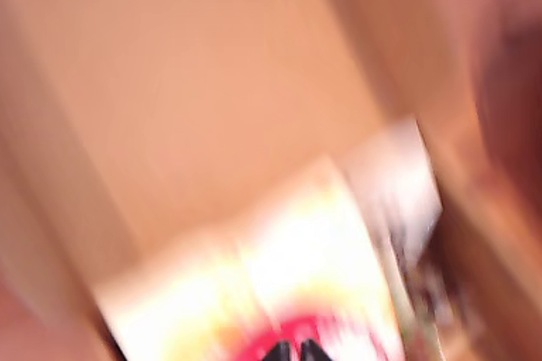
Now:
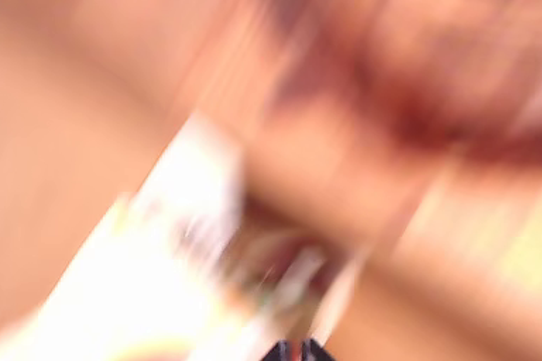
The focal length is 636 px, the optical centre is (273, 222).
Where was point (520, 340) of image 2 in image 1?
out of view
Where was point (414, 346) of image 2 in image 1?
out of view
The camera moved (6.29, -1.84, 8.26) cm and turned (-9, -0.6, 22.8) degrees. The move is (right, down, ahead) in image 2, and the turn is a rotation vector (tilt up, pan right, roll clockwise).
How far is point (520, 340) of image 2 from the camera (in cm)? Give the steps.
In image 1: out of view, so can't triangulate
Depth ≈ 28.7 cm
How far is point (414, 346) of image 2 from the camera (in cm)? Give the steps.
In image 1: out of view, so can't triangulate
Depth ≈ 29.3 cm
